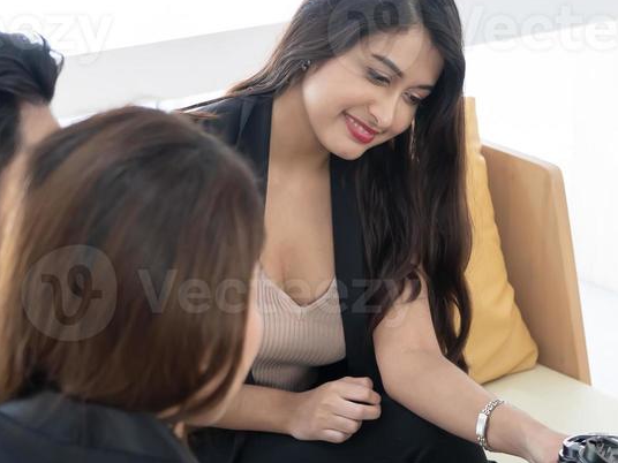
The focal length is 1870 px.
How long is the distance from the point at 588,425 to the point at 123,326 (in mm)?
1498

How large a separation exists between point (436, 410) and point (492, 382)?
51cm

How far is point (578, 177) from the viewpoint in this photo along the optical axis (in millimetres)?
4632

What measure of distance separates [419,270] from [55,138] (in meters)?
1.10

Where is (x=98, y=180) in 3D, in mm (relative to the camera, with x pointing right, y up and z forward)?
(-153, 37, 1389)

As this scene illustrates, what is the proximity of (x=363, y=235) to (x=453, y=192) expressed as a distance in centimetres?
13

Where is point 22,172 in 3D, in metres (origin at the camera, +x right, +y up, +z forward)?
(-0.22, 0.04, 1.45)

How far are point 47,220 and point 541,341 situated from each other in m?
1.68

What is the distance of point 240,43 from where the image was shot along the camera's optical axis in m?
3.61

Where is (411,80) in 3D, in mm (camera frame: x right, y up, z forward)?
(129, 191, 2368)

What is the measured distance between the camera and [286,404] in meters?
2.37

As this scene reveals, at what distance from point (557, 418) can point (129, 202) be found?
1493 mm

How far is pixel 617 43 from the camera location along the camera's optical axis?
4400 millimetres

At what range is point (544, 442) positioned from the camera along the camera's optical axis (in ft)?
7.68

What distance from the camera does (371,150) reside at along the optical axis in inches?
98.1

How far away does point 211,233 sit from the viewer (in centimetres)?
138

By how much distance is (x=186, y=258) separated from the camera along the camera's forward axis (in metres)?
1.37

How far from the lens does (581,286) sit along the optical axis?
15.4 ft
